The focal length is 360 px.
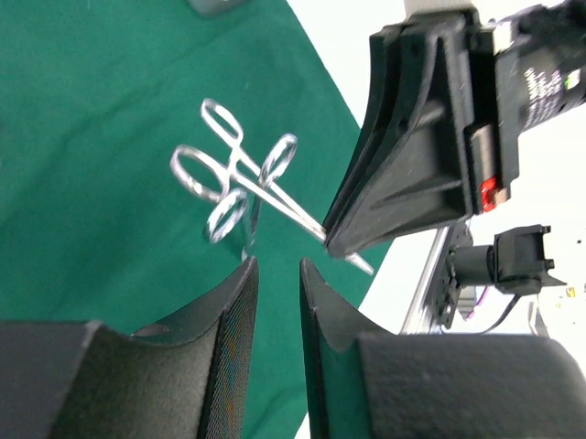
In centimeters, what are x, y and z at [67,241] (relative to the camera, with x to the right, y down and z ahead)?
(-13.5, 1.2, 21.4)

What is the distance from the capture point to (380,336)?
0.110 ft

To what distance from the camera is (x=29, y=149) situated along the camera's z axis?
0.207 metres

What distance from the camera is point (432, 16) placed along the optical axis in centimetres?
16.4

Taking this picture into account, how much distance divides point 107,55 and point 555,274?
525 millimetres

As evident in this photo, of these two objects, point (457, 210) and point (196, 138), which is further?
point (196, 138)

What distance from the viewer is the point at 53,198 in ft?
0.695

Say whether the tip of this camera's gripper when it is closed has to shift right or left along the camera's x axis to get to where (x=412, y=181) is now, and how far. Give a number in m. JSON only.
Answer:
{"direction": "right", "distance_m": 0.070}

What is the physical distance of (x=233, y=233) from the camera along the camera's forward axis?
0.978ft

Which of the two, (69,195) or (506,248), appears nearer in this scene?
(69,195)

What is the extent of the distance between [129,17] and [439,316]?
0.506 meters

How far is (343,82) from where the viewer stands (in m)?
0.447

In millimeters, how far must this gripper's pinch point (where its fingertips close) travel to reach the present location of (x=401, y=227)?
87

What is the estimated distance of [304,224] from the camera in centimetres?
19.9

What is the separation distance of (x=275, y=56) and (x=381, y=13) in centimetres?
28.6

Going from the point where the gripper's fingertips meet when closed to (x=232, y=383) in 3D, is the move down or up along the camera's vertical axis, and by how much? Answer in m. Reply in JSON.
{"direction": "down", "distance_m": 0.022}

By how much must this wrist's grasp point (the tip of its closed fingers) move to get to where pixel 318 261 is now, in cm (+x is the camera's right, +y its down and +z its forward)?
(3.3, 2.2, 21.5)

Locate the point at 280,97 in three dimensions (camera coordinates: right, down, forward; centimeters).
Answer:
(-1.1, -12.6, 36.1)

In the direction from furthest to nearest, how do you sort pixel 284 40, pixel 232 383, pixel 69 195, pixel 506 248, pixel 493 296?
pixel 493 296, pixel 506 248, pixel 284 40, pixel 69 195, pixel 232 383

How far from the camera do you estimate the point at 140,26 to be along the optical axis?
26.7cm

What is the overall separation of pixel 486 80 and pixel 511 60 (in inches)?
0.44

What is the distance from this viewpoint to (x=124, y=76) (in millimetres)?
253

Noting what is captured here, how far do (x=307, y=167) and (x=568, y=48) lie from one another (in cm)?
23.7

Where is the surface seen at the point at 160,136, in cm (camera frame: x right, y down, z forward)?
(-9.7, -6.3, 26.6)

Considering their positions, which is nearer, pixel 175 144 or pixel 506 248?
pixel 175 144

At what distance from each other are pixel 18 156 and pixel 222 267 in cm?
15.1

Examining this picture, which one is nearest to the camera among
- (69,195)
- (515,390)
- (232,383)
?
(515,390)
